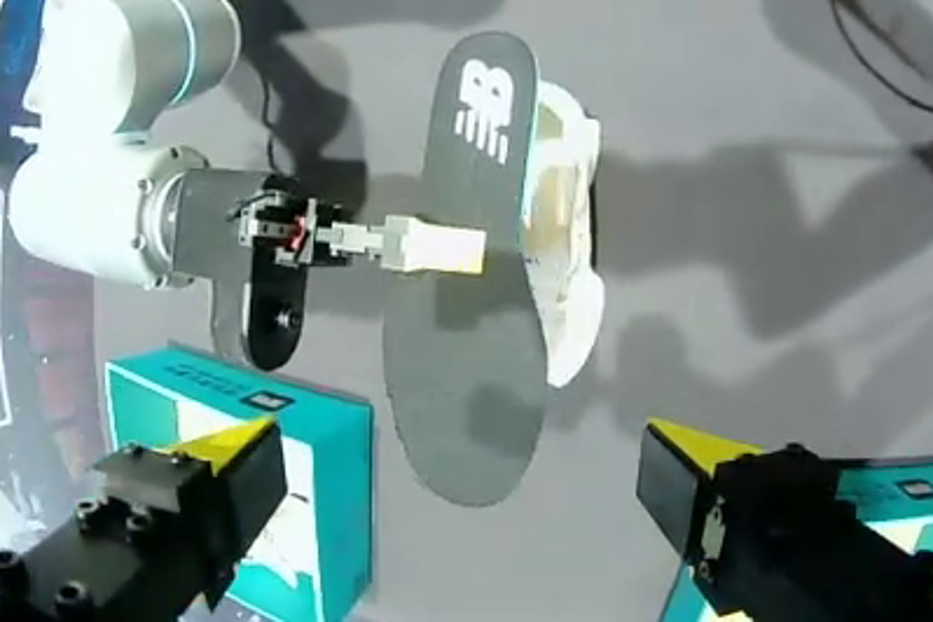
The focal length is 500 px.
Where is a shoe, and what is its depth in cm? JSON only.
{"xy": [564, 146], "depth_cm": 42.7}
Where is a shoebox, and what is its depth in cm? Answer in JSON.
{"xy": [169, 394], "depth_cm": 49.3}
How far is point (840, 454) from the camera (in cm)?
43.1
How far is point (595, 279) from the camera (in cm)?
49.9
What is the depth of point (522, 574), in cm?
52.7
